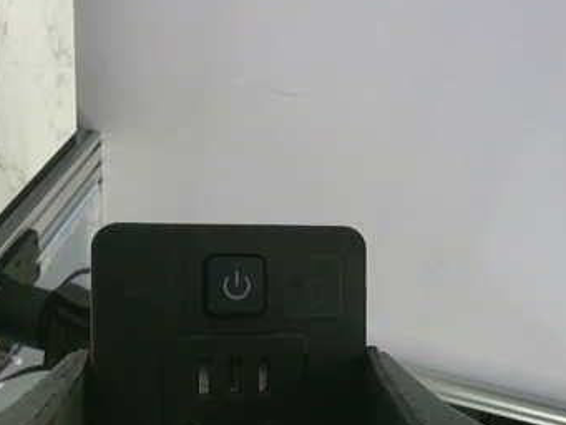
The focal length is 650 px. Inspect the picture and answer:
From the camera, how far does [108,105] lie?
2.792ft

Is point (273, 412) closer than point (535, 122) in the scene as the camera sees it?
Yes

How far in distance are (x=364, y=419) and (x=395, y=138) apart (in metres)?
0.70

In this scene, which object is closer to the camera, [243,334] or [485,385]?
[243,334]

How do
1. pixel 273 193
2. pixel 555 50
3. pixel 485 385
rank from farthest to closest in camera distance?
pixel 485 385 > pixel 273 193 > pixel 555 50

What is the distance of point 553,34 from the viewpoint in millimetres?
722

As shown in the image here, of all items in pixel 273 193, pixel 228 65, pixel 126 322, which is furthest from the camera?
pixel 273 193

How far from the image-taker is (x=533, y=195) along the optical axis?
0.82 meters

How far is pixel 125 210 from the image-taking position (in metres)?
0.94

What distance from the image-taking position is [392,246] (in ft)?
2.95

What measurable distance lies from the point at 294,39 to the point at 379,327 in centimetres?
44.8

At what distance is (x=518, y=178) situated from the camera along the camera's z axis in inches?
32.11

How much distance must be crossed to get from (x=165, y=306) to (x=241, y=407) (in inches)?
1.01

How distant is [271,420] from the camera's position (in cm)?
12.9

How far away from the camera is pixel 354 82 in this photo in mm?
784

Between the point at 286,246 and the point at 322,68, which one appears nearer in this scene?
the point at 286,246

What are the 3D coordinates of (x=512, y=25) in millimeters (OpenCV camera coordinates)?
(241, -196, 724)

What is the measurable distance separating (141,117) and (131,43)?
96 millimetres

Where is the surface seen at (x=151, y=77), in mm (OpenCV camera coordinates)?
(-164, -167, 820)

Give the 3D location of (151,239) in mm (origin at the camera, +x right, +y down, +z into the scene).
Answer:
(-26, 5, 127)

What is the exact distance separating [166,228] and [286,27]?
2.198 feet

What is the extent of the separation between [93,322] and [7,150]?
0.56 meters

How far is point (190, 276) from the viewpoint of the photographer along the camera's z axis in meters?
0.13
